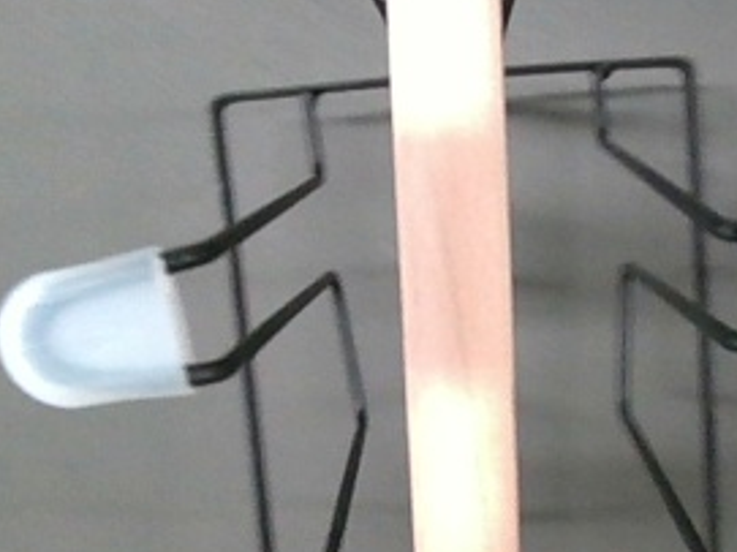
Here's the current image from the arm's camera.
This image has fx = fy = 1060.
Q1. Tell me the distance from the viewpoint to the surface at (678, 88). Report lengths in centimetres.
A1. 32.9

Q2. Estimate the distance from the camera to the surface at (354, 194). Report lengths in centimetres.
A2. 35.3

Q3. The surface at (580, 460) — depth, in centimetres?
A3. 35.7

Q4. Under 30 cm from the camera, the surface at (333, 227)? Yes or no?
A4. No

